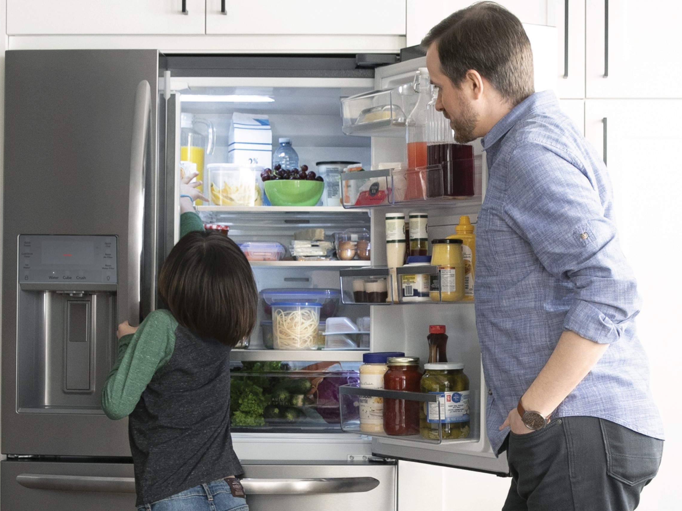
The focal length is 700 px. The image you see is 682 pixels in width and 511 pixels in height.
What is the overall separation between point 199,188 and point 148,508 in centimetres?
106

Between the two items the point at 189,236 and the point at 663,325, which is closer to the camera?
the point at 189,236

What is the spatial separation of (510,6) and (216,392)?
141cm

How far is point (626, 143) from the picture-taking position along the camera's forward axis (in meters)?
2.11

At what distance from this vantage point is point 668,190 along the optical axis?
211 centimetres

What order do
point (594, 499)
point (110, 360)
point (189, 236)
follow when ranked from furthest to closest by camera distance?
point (110, 360) > point (189, 236) > point (594, 499)

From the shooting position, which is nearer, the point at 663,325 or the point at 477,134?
the point at 477,134

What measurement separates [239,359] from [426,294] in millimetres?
661

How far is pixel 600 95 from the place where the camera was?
2118 millimetres

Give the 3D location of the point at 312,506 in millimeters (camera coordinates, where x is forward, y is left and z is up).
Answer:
(1991, 80, -715)

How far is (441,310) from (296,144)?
88cm

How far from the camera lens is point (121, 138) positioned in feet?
6.51

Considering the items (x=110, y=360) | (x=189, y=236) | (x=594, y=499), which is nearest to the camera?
(x=594, y=499)

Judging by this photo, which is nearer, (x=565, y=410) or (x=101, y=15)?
(x=565, y=410)

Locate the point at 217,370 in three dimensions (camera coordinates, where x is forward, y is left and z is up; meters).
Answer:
(1.69, 0.30, -0.28)

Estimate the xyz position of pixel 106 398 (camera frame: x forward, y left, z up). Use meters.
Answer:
(1.54, 0.52, -0.32)

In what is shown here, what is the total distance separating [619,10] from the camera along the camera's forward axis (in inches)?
83.3

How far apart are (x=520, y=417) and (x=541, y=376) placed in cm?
9

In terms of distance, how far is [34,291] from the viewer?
204 centimetres

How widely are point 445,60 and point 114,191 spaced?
110 cm

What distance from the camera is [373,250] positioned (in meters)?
2.04

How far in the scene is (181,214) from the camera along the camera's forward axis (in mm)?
2156

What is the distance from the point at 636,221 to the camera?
2.11 m
